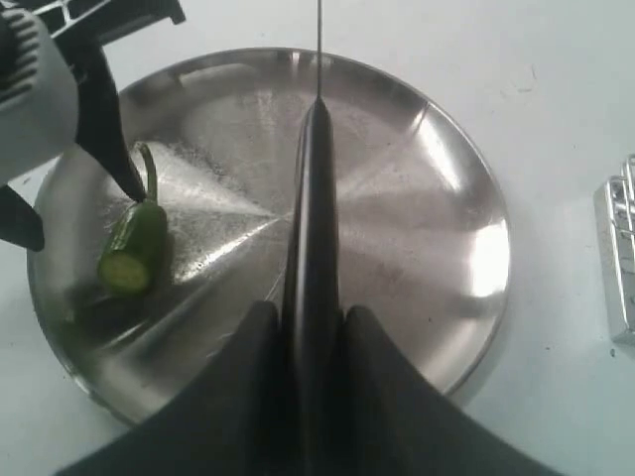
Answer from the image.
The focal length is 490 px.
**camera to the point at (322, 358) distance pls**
10.3 centimetres from the camera.

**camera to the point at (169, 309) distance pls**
24.7 centimetres from the camera.

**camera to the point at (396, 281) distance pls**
26.5 centimetres from the camera.

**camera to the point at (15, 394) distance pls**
22.4 centimetres from the camera.

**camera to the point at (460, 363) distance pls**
24.2 centimetres from the camera.

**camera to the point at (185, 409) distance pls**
7.1 centimetres from the camera.

